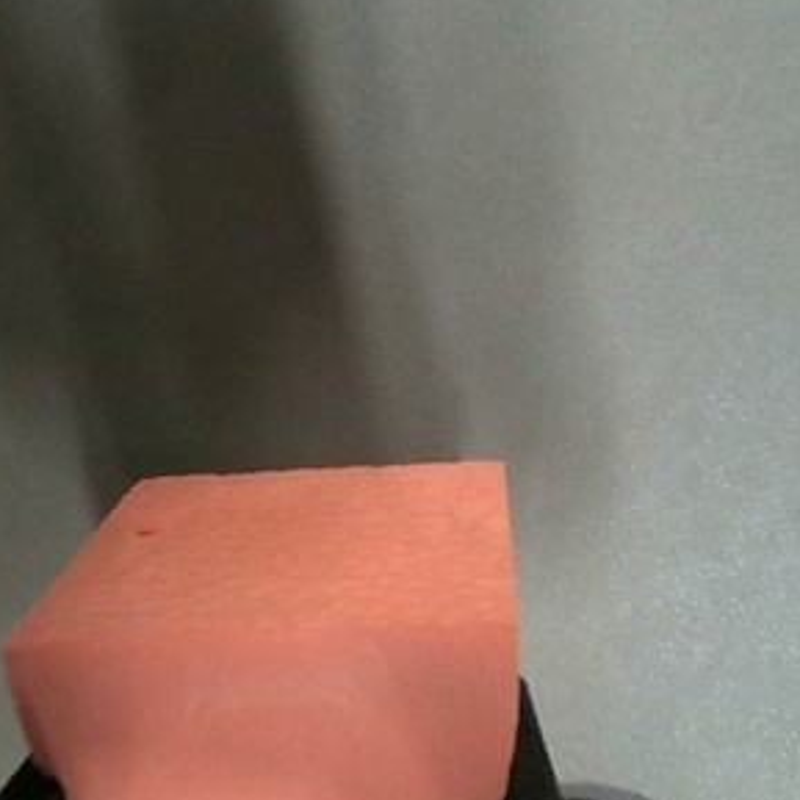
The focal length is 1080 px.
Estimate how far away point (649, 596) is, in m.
0.20
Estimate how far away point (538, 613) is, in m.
0.20
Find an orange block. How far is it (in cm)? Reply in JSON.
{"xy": [264, 685], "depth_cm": 11.5}
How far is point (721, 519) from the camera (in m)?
0.20
